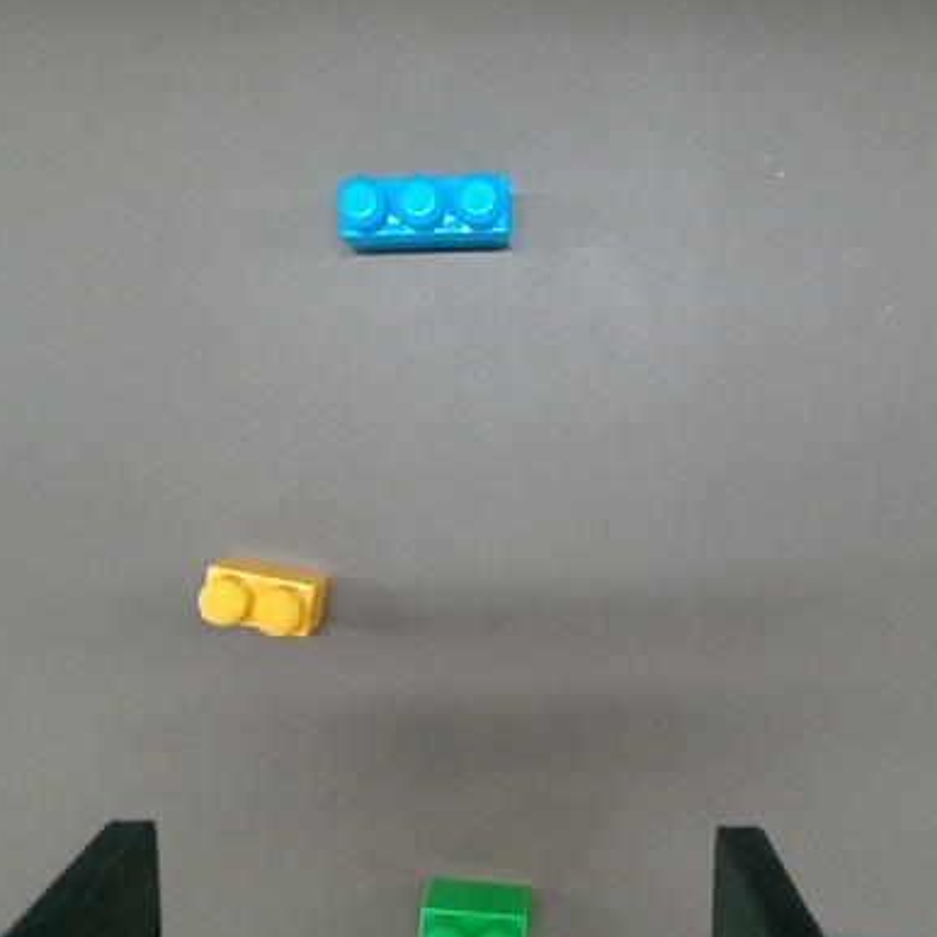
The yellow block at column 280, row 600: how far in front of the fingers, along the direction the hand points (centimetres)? 36.0
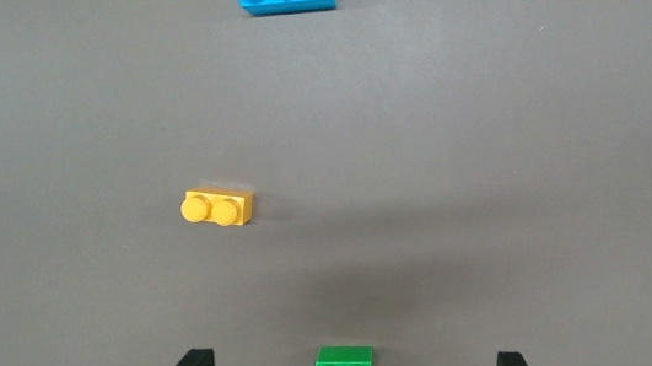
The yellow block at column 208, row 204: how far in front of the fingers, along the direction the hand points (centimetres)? 33.4
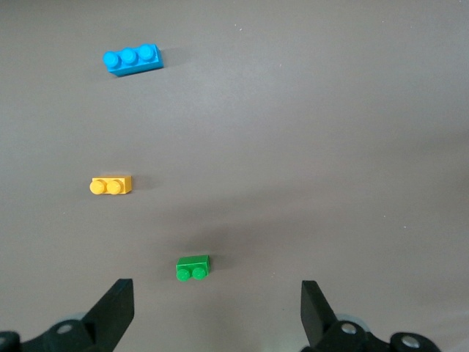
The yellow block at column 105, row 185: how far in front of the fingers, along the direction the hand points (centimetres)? 37.3
